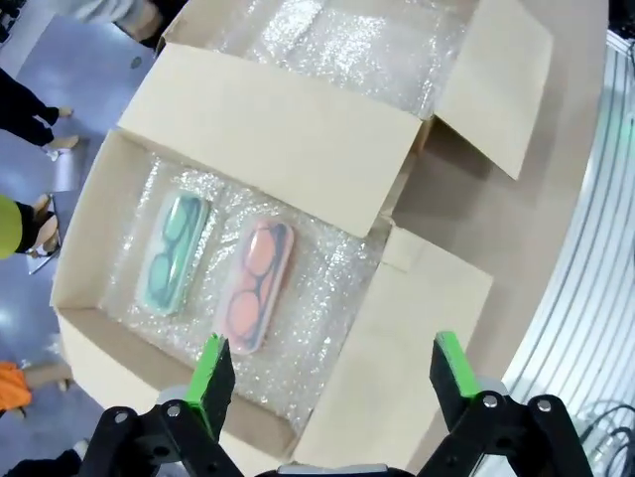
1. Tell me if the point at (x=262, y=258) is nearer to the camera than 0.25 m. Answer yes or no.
no
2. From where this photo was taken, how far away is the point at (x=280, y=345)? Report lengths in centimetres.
Somewhere near 42 cm.
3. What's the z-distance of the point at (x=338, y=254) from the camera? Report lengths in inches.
It's 16 in away.
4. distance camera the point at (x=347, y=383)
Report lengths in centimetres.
About 30 cm.
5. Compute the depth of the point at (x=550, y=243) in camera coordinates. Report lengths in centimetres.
About 37 cm from the camera.
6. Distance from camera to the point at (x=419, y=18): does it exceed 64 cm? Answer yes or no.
no
